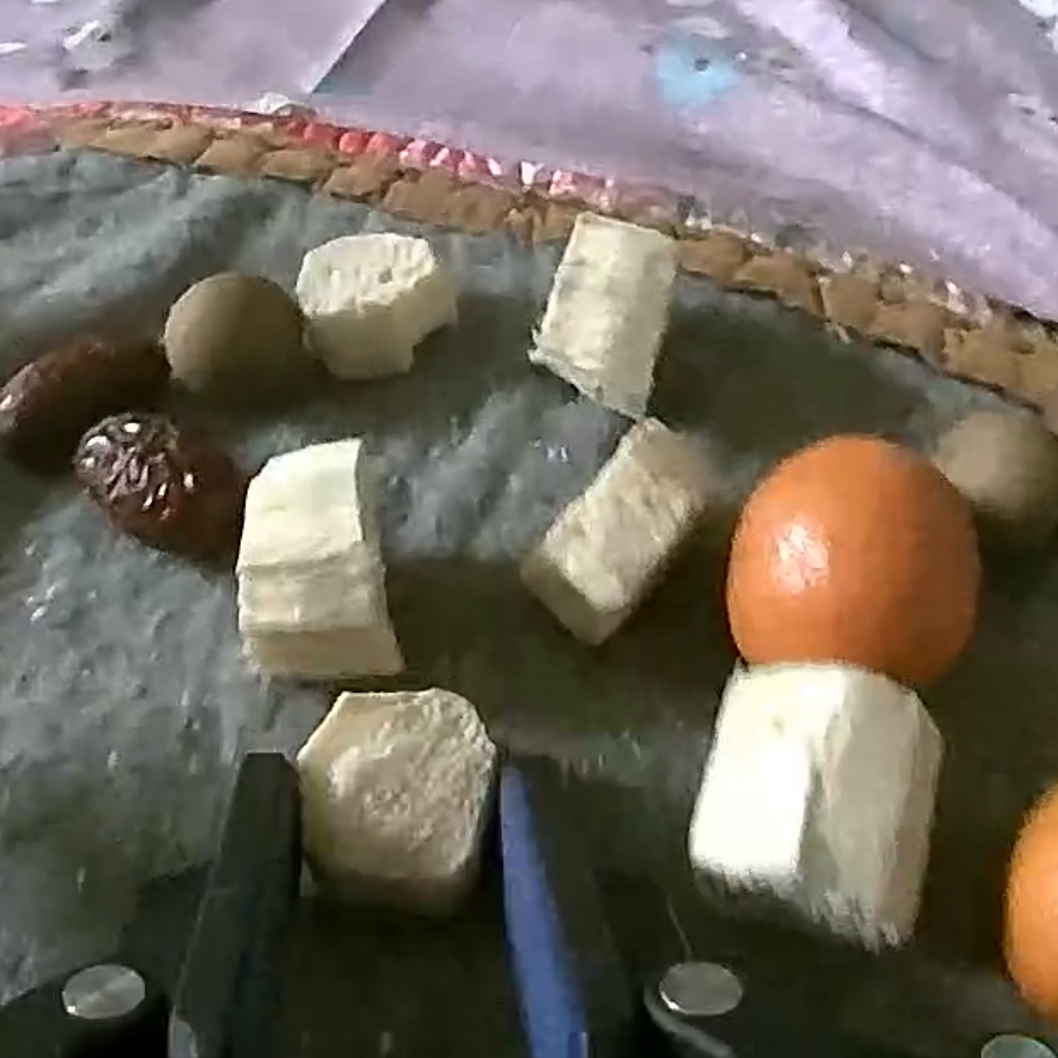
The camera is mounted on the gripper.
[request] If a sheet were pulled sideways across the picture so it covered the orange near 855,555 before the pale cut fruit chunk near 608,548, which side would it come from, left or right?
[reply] Right
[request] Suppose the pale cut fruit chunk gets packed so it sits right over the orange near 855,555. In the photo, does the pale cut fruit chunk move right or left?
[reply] Right
